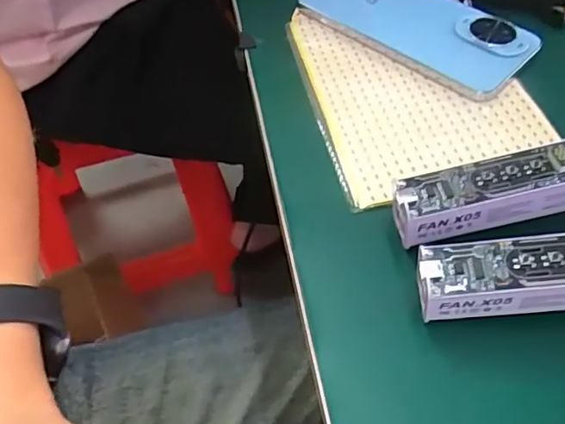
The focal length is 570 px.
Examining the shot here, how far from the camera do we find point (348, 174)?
0.311 m

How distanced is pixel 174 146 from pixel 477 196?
0.531m

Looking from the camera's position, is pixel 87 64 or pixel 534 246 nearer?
pixel 534 246

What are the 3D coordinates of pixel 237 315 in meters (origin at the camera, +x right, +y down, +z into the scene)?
(-0.040, 0.092, 0.512)

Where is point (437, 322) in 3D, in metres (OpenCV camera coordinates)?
(0.070, 0.050, 0.257)

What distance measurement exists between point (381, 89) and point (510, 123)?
0.079 metres

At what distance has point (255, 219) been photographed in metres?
0.993

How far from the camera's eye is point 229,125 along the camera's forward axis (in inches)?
27.36

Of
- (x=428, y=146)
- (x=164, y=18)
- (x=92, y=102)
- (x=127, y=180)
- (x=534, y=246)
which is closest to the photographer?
(x=534, y=246)

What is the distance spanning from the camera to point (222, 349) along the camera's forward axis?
1.578ft

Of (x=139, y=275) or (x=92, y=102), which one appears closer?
(x=92, y=102)

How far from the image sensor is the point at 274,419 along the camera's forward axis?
47.1cm

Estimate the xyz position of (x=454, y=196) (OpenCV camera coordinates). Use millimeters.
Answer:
(80, -7, 263)

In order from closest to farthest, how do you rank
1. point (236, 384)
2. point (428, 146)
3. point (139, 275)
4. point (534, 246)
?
point (534, 246)
point (428, 146)
point (236, 384)
point (139, 275)

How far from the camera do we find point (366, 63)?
14.56 inches

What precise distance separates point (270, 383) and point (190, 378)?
0.209ft

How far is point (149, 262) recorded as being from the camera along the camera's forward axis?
95.7cm

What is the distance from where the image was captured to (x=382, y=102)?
1.134 feet

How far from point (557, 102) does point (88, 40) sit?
47.9cm

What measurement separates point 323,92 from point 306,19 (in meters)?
0.078

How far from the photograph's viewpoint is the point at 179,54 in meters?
0.620

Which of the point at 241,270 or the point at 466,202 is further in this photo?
the point at 241,270

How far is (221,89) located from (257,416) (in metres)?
0.359
